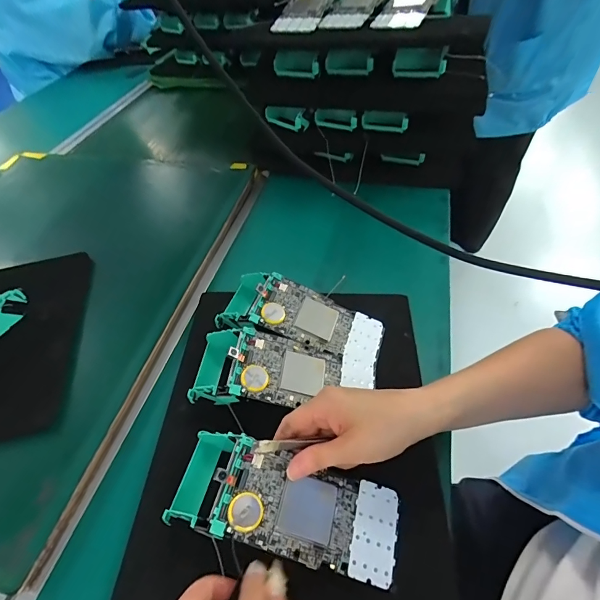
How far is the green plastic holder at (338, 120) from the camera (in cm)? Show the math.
Opposite edges: (314, 117), (357, 121)
Real size ≈ 6.6 cm
Apparent size = √((357 - 314)² + (121 - 117)²) = 43 px
Focal length ≈ 380 px
Distance = focal length · real size / apparent size = 380 · 6.6 / 43 = 58.3 cm
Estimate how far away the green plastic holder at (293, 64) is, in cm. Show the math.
Opposite edges: (273, 62), (319, 65)
Real size ≈ 6.6 cm
Apparent size = √((319 - 273)² + (65 - 62)²) = 46 px
Distance = focal length · real size / apparent size = 380 · 6.6 / 46 = 54.5 cm
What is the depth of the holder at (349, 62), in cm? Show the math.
Opposite edges: (325, 62), (373, 62)
Real size ≈ 6.6 cm
Apparent size = 373 - 325 = 48 px
Distance = focal length · real size / apparent size = 380 · 6.6 / 48 = 52.2 cm
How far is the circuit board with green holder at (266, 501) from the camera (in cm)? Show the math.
Opposite edges: (183, 474), (396, 540)
Real size ≈ 17.2 cm
Apparent size = √((396 - 183)² + (540 - 474)²) = 223 px
Distance = focal length · real size / apparent size = 380 · 17.2 / 223 = 29.3 cm
